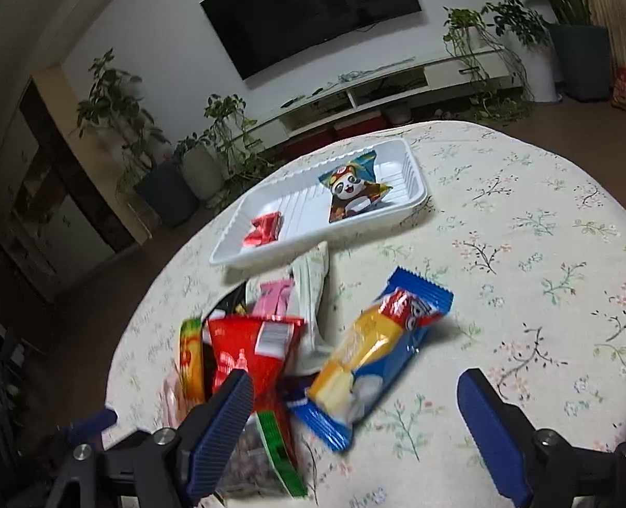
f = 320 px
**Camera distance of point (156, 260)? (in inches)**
I'd say 88.7 in.

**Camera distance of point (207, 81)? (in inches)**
I'd say 83.0 in.

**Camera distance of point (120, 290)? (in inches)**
I'd say 89.1 in.

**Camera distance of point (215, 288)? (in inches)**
I'd say 16.0 in.

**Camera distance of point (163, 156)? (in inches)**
I'd say 94.6 in.

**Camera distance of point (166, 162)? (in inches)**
I'd say 89.3 in.

